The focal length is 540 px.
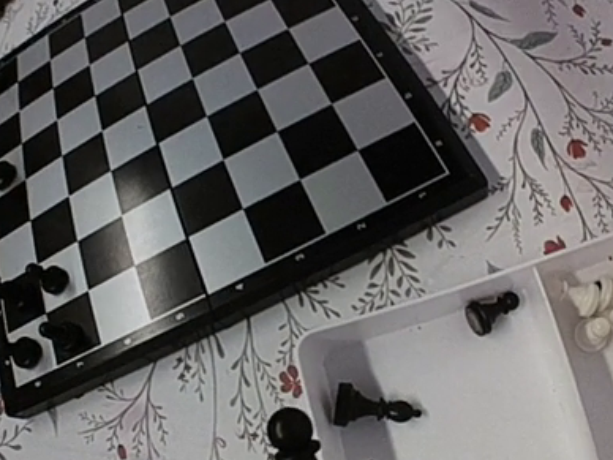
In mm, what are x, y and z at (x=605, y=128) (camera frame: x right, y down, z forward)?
(155, -52, 247)

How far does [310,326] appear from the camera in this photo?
9.93 inches

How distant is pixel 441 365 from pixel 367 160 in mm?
102

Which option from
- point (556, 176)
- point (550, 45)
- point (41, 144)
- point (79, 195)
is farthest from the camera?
point (41, 144)

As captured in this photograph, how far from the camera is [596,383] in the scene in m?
0.205

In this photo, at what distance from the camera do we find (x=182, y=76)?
1.006 feet

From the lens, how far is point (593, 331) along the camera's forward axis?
19.9cm

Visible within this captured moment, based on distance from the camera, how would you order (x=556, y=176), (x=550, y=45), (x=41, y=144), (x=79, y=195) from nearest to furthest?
(x=556, y=176), (x=550, y=45), (x=79, y=195), (x=41, y=144)

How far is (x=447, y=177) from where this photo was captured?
0.797 ft

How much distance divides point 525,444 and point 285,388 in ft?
0.367

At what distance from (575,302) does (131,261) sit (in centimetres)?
21.6

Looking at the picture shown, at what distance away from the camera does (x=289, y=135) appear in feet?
0.893

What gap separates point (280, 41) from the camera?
0.974 feet

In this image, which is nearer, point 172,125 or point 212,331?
point 212,331

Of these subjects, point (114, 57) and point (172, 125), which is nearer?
point (172, 125)

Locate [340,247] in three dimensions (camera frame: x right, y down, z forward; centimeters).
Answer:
(1.5, 0.8, 24.5)

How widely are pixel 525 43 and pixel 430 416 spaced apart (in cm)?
20.7

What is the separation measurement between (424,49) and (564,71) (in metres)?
0.081

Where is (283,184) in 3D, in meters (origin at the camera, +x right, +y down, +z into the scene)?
(-0.011, -0.022, 0.263)

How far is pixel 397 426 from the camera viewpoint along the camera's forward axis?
223mm

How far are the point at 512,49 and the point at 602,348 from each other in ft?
0.553

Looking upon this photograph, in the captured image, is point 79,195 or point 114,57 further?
point 114,57

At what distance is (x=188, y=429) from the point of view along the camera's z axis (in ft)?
0.815
